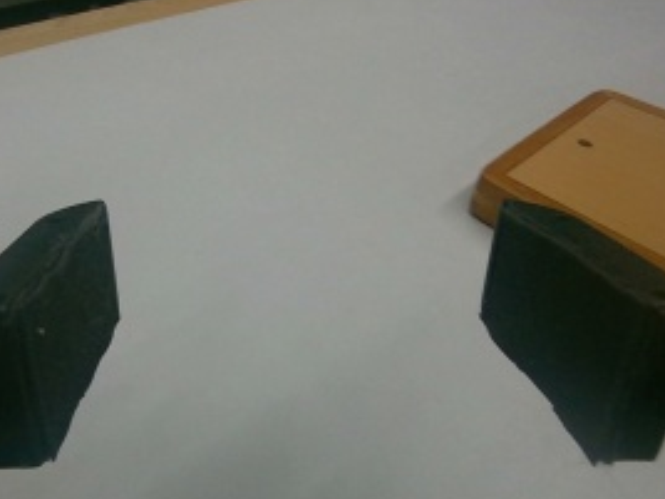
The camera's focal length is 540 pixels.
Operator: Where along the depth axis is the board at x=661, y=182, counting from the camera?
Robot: 245 mm
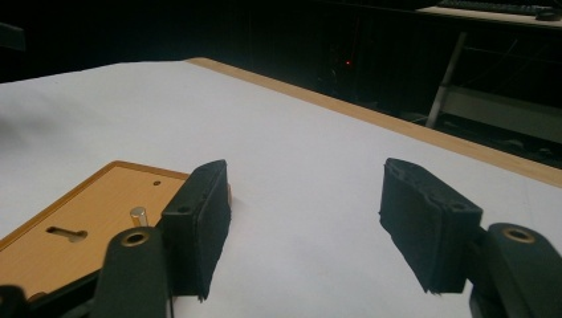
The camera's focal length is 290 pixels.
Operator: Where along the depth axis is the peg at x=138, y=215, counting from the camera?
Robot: 197 mm
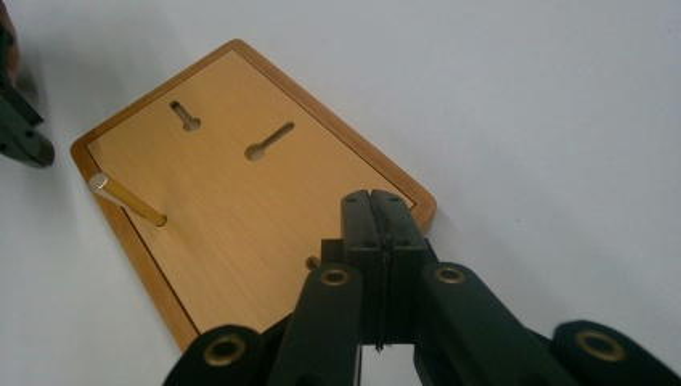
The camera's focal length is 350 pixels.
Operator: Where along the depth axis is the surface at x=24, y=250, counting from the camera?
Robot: 194 mm
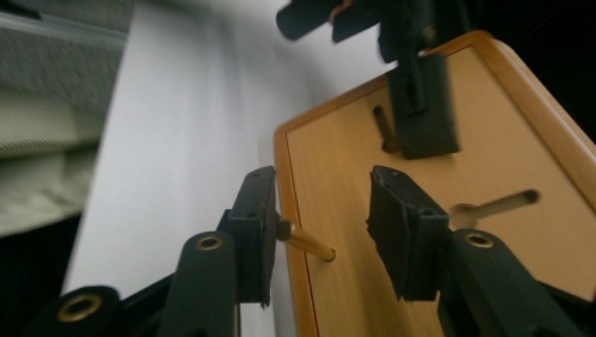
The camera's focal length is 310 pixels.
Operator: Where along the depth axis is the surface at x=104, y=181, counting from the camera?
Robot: 148 mm
